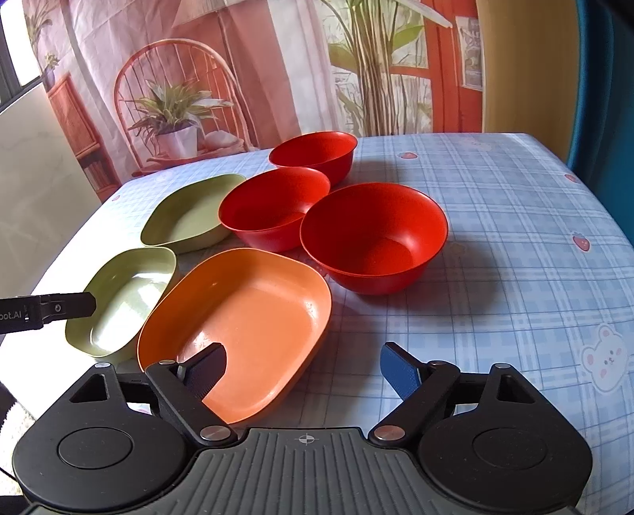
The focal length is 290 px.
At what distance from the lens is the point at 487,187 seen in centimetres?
31.8

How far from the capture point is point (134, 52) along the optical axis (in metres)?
0.497

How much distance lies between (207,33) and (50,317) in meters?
0.633

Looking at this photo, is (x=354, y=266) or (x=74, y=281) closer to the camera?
(x=354, y=266)

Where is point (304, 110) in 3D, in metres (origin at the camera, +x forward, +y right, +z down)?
(0.578, 0.003, -0.363)

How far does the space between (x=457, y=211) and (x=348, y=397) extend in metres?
0.238

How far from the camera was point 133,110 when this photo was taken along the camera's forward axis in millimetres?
637

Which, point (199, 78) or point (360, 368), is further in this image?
point (199, 78)

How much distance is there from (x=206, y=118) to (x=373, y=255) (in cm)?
59.7

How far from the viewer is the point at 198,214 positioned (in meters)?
0.412

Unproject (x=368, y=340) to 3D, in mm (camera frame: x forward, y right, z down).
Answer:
(220, 50, 48)

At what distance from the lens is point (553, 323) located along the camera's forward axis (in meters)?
0.178

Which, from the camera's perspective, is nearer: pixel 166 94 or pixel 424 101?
pixel 424 101

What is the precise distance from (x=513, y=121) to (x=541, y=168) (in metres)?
0.203

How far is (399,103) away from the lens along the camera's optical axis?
1.650ft

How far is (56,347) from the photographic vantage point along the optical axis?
291 millimetres

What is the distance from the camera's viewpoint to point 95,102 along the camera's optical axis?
625mm

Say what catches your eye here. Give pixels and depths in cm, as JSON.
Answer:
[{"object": "table", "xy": [515, 238], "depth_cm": 25.0}]
